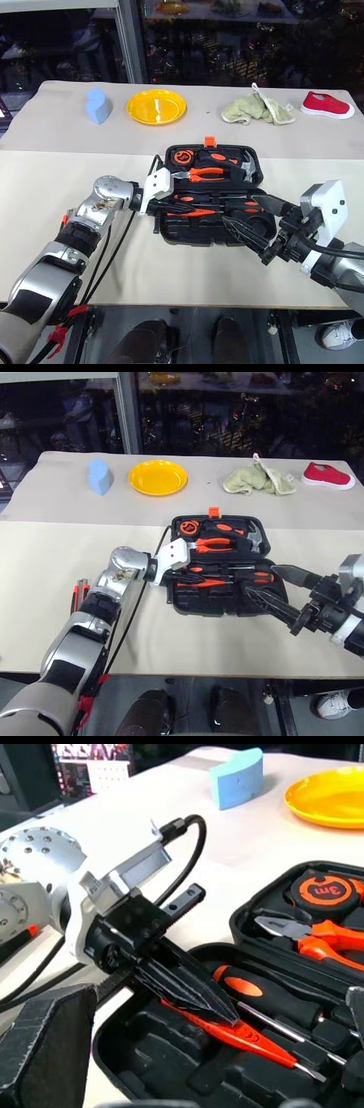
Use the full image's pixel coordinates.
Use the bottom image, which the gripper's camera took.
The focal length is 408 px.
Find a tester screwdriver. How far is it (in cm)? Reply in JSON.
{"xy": [248, 1038], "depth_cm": 24.7}
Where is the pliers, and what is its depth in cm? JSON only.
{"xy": [348, 939], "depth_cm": 29.4}
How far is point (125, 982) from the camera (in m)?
0.275
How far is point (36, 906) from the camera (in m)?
0.275
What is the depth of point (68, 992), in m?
0.089
